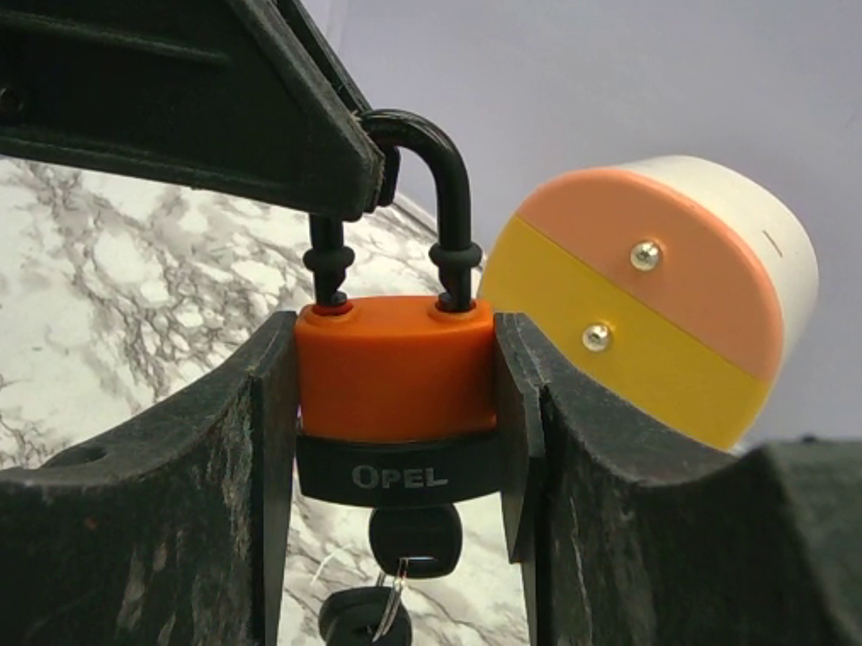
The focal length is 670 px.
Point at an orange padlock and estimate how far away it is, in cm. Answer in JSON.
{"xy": [395, 371], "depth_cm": 13.4}
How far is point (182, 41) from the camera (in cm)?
12.2
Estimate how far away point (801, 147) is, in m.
0.600
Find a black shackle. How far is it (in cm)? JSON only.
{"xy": [451, 184], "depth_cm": 13.1}
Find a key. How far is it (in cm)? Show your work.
Position in the image: (403, 531)
Edges: (371, 545), (461, 540)
Apparent span = √((461 − 371)² + (545 − 540)²) = 90 px
Real span ≈ 2.0 cm
Distance from the camera = focal length × real span ÷ apparent span = 670 × 2.0 ÷ 90 = 14.9 cm
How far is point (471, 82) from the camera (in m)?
0.807
